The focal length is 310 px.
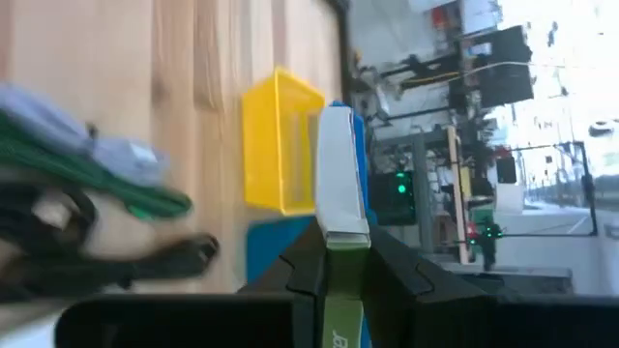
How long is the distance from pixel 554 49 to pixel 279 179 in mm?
3621

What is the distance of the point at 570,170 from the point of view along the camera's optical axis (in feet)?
9.329

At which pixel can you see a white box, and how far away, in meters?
[338, 174], 0.116 meters

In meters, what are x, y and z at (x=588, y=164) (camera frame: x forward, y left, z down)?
(2.790, -2.486, -0.101)

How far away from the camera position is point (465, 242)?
9.144ft

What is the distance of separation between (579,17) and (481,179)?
1681 mm

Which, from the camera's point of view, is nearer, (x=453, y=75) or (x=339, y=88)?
(x=339, y=88)

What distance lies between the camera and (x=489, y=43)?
2982 mm

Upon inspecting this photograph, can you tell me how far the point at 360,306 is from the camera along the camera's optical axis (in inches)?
3.79

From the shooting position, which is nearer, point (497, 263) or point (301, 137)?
point (301, 137)

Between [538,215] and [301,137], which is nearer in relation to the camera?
[301,137]

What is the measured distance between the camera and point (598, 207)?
2.790 meters

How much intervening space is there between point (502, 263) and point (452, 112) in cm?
157.7

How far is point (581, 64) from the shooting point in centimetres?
278.9

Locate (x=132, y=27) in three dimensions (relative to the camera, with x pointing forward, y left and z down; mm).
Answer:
(250, 144, -119)

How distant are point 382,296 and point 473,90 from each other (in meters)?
3.465

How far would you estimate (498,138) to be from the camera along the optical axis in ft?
9.810

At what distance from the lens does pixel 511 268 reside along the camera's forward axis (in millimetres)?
3055
